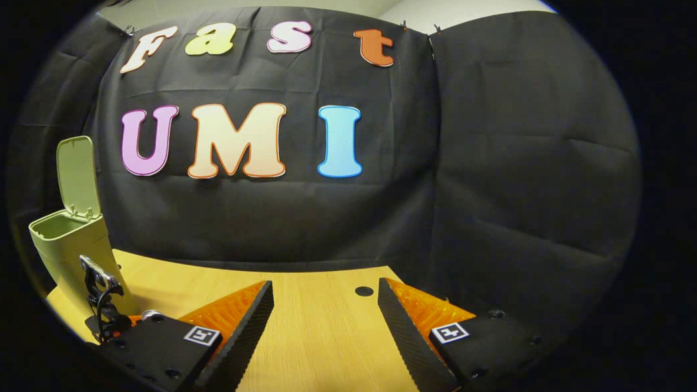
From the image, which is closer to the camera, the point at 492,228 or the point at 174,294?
the point at 174,294

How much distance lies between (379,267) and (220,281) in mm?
570

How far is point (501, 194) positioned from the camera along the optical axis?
695mm

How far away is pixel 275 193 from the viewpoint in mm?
745

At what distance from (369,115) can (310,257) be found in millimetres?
690

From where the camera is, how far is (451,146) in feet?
2.975

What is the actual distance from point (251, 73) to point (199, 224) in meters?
0.671

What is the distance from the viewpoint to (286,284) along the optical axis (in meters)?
0.593

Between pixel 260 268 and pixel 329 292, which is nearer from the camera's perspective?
pixel 329 292

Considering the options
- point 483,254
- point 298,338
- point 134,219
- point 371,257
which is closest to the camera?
point 298,338

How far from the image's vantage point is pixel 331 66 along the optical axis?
0.743 meters

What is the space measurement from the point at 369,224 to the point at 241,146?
0.613 metres

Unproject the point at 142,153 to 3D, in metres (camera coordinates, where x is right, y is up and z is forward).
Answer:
(-0.736, 0.189, 0.512)

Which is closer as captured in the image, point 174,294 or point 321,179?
point 174,294

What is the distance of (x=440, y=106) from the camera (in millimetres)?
934

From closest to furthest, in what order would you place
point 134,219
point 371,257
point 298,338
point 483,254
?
point 298,338, point 134,219, point 483,254, point 371,257

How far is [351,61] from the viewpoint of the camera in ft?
2.518

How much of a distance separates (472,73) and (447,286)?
112.6 centimetres

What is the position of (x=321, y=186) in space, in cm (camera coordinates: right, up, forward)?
(-9.9, 4.3, 80.1)

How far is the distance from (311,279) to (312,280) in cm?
1.0

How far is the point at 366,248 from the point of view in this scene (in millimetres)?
935

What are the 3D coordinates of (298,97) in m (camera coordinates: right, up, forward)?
(-0.175, 0.415, 0.721)

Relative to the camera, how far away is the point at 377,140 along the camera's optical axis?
86.0cm
